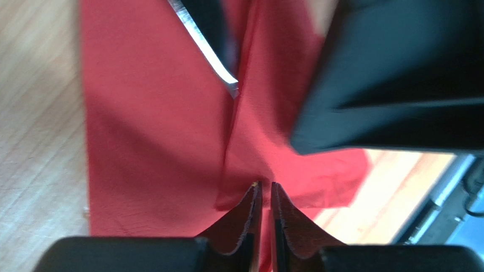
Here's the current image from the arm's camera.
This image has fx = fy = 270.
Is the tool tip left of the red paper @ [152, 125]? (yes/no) No.
